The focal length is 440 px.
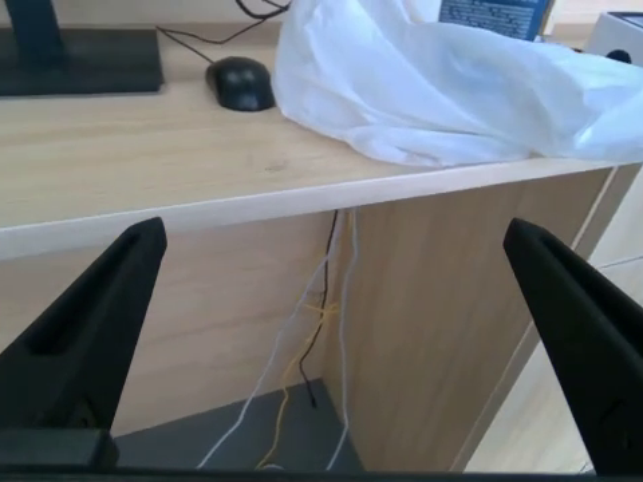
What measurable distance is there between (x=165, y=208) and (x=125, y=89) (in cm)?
19.7

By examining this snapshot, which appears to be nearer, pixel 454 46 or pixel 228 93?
pixel 454 46

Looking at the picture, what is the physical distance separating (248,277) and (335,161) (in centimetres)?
63.0

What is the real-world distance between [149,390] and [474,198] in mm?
833

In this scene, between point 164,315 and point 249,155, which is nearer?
point 249,155

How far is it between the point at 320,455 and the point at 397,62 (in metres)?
1.023

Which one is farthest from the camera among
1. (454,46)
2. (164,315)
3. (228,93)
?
(164,315)

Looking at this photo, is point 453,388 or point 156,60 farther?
point 453,388

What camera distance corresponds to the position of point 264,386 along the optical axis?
115.4 cm

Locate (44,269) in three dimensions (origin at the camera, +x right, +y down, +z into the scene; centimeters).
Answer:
(-47.7, 4.9, 71.7)

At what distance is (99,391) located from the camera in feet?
0.277

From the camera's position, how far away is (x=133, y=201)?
0.824ft

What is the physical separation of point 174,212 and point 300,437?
985mm

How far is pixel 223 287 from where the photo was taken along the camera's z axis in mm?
898

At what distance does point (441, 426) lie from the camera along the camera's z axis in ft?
2.502

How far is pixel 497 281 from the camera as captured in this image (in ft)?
1.917

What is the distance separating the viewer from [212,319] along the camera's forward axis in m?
0.935

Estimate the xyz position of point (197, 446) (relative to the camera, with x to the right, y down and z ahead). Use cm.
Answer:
(-30.6, 50.5, 103.4)

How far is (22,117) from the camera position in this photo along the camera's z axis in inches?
12.82

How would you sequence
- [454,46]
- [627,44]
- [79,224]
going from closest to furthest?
[79,224] → [454,46] → [627,44]

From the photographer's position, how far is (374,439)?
101.2cm

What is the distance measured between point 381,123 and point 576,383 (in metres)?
0.245

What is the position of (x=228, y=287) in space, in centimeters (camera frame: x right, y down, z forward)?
(-19.8, 9.7, 90.3)
